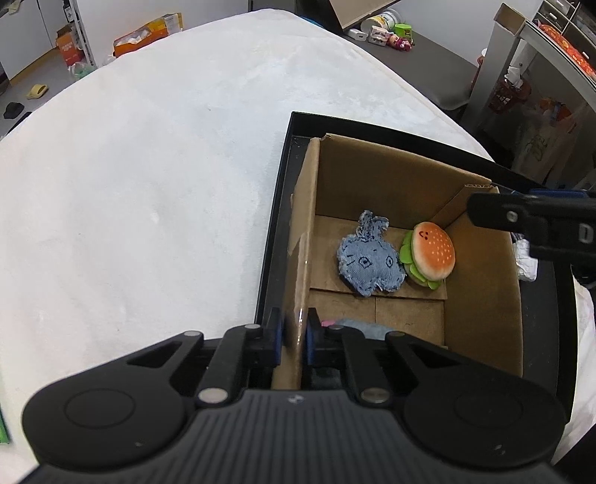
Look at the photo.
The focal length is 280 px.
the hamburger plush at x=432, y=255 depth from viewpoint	20.1cm.
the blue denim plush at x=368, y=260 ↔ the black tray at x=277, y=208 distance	8.7cm.
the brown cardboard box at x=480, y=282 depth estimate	17.7cm.
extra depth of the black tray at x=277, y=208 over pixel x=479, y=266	5.1cm.
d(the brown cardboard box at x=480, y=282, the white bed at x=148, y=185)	31.5cm.
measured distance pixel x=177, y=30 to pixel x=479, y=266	146.8cm.
